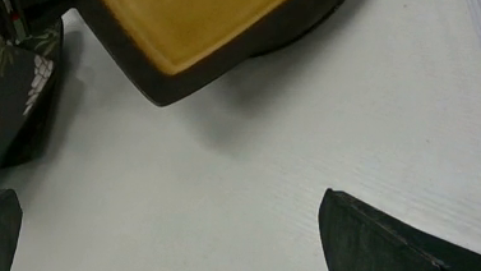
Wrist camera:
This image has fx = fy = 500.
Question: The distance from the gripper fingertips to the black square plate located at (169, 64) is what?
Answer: It measures 25.6 cm.

